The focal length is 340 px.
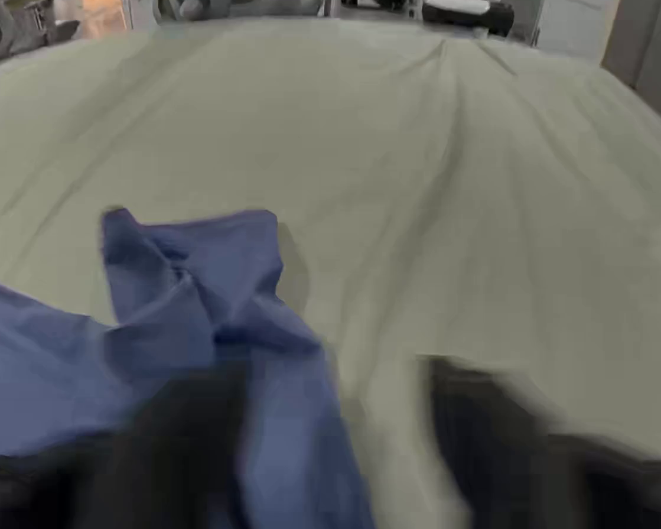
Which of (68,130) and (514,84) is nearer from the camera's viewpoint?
(68,130)

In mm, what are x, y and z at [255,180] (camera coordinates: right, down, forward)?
(-60, -65, 256)

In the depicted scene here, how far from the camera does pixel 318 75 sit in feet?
1.27

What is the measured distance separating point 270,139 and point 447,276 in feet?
0.66

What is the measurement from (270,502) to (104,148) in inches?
13.53

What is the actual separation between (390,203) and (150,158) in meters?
0.22

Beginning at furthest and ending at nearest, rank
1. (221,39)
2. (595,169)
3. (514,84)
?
(221,39), (514,84), (595,169)

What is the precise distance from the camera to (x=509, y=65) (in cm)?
46.2

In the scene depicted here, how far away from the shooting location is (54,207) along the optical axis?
232 mm

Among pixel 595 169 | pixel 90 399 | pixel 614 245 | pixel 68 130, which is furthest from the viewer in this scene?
pixel 68 130

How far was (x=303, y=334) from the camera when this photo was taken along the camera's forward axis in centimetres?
15.6

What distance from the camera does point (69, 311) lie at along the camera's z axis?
17.7cm

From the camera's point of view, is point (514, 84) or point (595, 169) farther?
point (514, 84)

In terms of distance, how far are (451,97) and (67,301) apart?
0.44 metres

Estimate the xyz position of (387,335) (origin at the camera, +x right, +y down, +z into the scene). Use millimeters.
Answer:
(31, 39, 181)

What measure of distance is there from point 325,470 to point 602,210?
0.31m

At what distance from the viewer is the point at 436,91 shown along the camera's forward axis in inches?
14.56

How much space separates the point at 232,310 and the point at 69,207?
20.5 cm

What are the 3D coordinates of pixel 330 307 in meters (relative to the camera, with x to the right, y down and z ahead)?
(0.000, 0.025, 0.191)

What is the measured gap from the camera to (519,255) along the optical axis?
21.4 centimetres

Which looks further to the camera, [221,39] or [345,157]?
[221,39]

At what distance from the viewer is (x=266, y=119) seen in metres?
0.32

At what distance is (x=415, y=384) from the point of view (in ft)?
0.54
